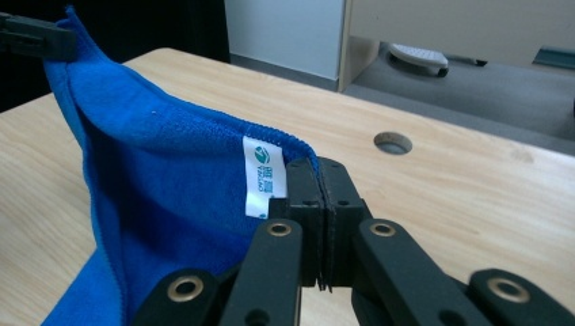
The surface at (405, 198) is 0.0 cm above the table.
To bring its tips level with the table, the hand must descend 16.3 cm.
